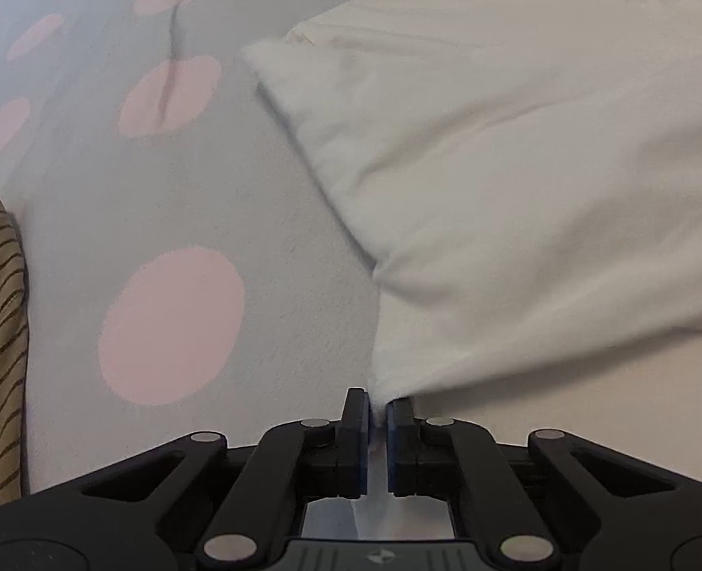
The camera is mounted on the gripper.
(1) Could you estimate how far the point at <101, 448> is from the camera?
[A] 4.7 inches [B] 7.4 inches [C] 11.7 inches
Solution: B
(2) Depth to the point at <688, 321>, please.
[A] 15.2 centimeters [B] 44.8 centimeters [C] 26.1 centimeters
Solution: A
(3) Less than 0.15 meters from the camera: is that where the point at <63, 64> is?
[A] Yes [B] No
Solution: B
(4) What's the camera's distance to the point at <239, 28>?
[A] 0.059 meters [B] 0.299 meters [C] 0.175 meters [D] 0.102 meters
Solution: B
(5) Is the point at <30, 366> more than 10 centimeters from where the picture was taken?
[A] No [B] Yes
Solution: B
